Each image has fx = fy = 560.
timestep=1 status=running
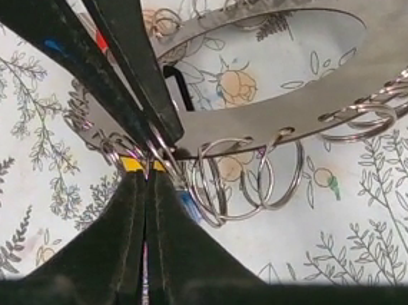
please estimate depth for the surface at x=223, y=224 Roughly 256 mm
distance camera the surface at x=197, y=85 Roughly 275 mm
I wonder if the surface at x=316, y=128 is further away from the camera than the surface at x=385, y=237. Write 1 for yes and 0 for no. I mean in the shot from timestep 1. 0
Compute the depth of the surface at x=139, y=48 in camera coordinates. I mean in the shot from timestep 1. Roughly 133 mm
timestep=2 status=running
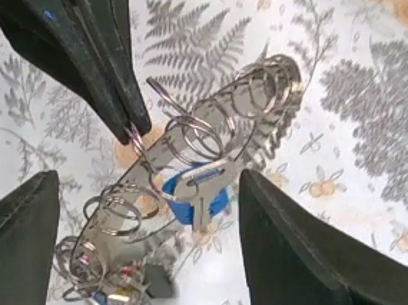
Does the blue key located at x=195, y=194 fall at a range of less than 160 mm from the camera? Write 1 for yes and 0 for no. 0
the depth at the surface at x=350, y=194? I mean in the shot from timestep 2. Roughly 389 mm
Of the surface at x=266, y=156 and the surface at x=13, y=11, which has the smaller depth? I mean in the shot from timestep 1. The surface at x=13, y=11
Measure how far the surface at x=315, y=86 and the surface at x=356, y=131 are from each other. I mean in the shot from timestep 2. Roughly 45 mm
